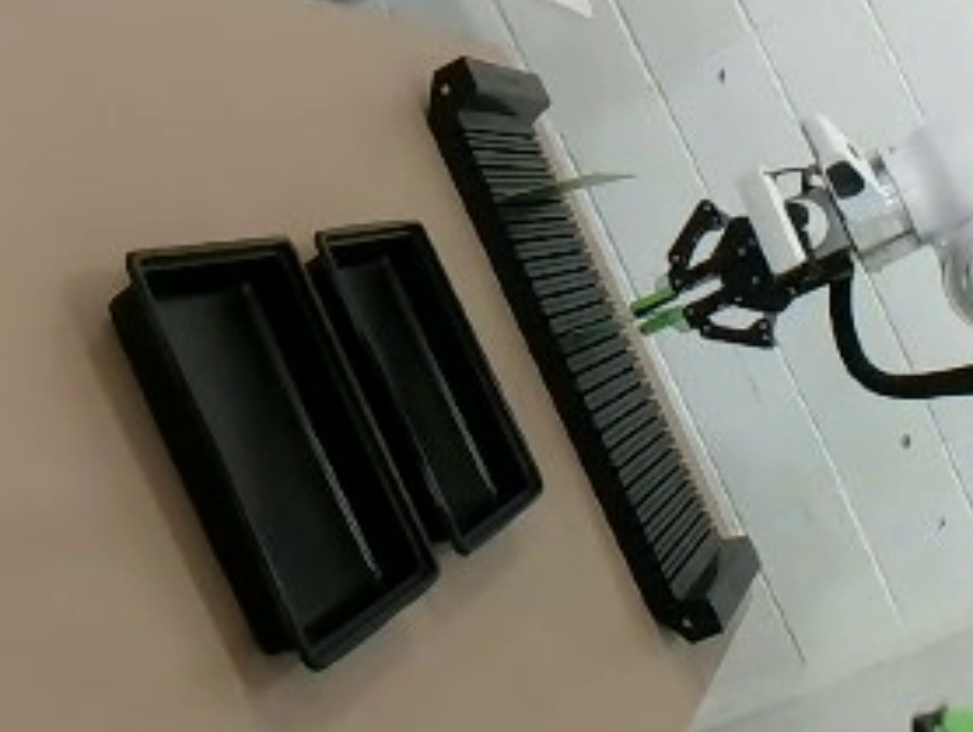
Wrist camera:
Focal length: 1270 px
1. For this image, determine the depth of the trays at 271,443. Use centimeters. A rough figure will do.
It's 59cm away.
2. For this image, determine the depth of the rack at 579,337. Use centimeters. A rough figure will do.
It's 99cm away.
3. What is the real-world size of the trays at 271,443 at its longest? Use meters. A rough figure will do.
Estimated 0.19m.
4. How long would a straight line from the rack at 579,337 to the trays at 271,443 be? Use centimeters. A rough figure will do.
I get 43cm.
